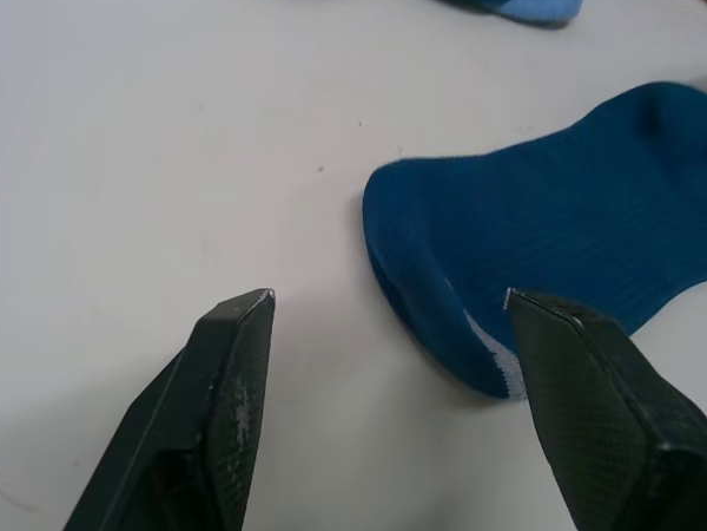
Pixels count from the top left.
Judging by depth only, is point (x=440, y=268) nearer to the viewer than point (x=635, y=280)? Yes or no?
Yes.
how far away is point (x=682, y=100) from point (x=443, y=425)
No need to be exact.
Roughly 8 inches in a straight line.
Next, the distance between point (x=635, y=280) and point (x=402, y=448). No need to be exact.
Roughly 4 inches.
